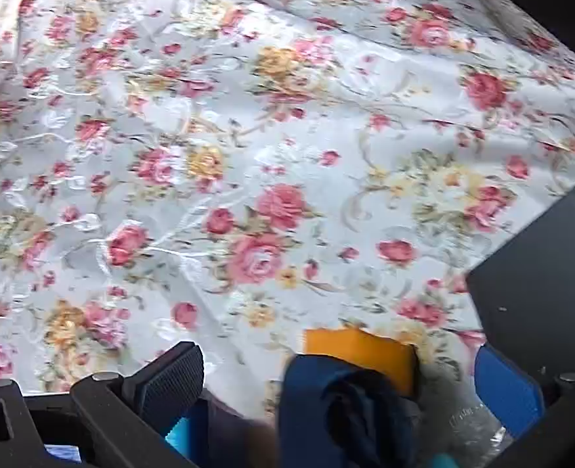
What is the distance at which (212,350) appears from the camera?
0.693 ft

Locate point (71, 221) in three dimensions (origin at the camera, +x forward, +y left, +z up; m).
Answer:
(0.270, 0.128, 0.007)

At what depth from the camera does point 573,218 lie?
0.482 feet

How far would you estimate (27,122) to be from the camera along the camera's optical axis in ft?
1.09

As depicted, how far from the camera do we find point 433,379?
0.18 m

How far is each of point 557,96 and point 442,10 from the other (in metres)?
0.12

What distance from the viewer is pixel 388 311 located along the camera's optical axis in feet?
0.67

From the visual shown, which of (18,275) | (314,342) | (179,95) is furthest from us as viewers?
(179,95)

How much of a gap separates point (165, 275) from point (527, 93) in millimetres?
213

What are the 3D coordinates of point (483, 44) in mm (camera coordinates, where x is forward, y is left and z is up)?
(275, -121, 121)

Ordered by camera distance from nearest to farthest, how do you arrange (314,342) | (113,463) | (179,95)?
(113,463) → (314,342) → (179,95)

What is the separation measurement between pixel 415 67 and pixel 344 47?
0.05 m

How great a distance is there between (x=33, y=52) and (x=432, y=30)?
34.1 cm

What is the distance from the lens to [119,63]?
0.34 meters

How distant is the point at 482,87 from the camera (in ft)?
0.79

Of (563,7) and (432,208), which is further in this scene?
(563,7)

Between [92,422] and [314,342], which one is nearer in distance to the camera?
[92,422]

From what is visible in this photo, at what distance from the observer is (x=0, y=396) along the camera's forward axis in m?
0.09

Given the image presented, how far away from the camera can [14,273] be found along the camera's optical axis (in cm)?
26.3

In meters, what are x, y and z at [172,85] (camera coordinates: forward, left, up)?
(0.304, 0.076, 0.096)

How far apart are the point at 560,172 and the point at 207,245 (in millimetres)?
183

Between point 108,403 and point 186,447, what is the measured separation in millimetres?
60

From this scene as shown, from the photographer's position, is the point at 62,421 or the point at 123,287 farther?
the point at 123,287
